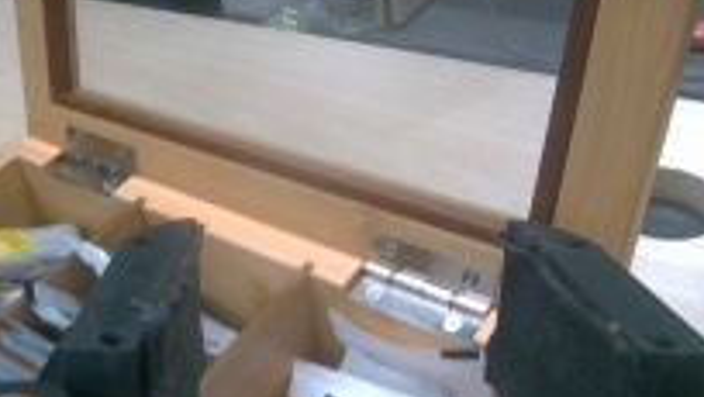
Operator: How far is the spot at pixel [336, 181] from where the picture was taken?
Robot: 22.1cm
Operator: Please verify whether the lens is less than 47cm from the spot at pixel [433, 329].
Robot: yes
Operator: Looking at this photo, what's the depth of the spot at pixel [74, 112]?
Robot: 27.2cm
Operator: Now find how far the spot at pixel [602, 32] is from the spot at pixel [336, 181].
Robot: 8.5cm
